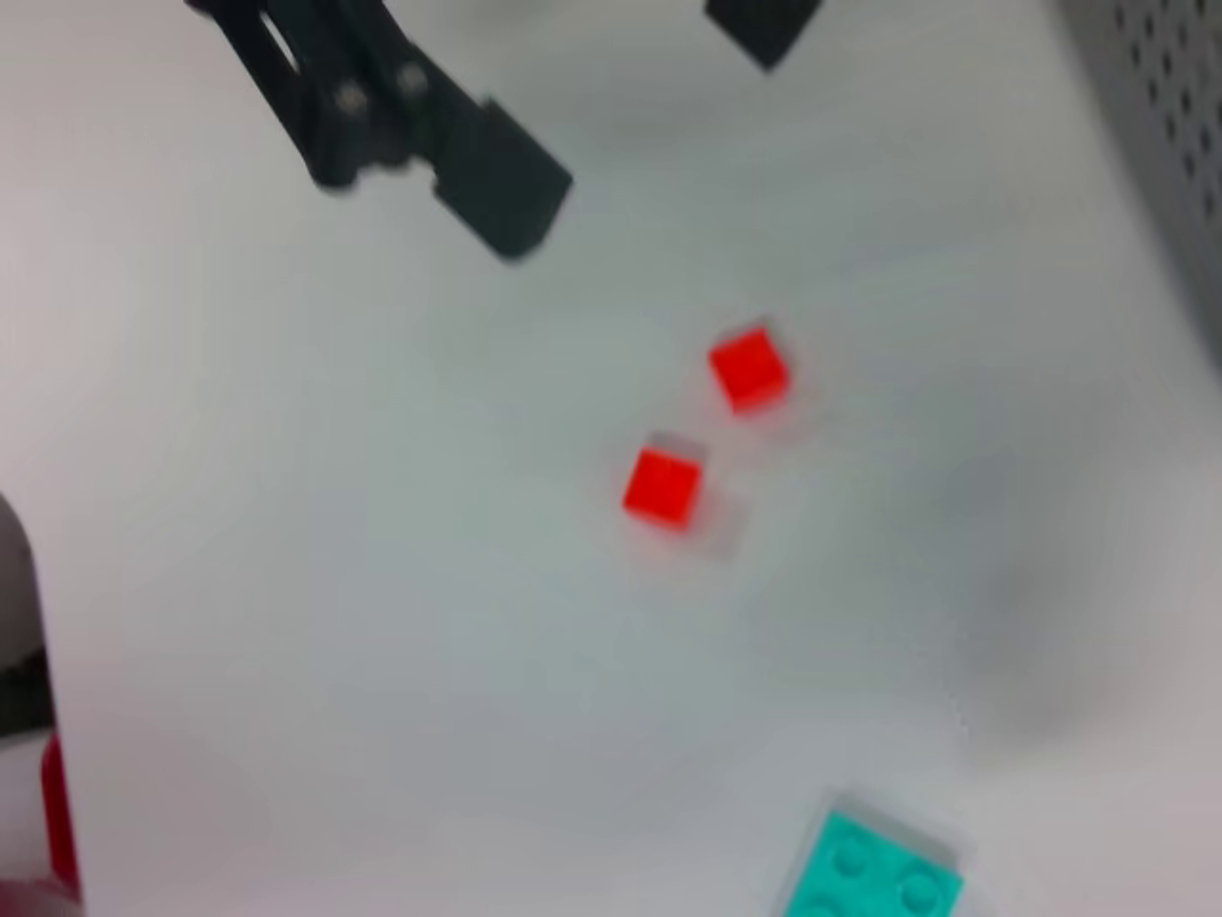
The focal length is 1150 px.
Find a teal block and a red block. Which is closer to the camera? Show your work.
Teal block: at (860, 874), depth ≈ 25.8 cm
Red block: at (749, 363), depth ≈ 29.1 cm
Comparison: 25.8 < 29.1
Answer: teal block
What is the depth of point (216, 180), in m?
0.337
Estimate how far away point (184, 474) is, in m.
0.312
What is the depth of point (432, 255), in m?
0.323
